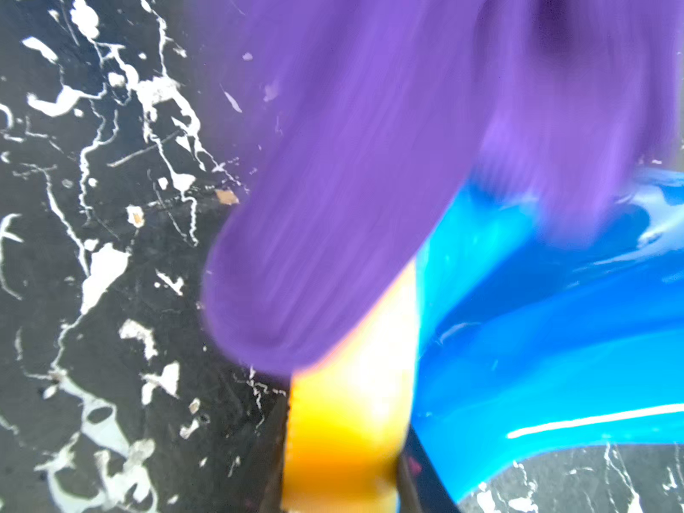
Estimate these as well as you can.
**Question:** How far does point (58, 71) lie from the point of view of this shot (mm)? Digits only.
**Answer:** 105

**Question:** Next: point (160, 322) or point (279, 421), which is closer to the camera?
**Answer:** point (279, 421)

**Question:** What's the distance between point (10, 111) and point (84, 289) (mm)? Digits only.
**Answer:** 66

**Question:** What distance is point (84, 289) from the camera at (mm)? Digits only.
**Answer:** 100

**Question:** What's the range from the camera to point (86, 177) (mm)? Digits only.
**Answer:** 104

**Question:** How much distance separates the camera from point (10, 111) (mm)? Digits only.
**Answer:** 99

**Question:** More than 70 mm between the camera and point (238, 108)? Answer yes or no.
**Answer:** yes

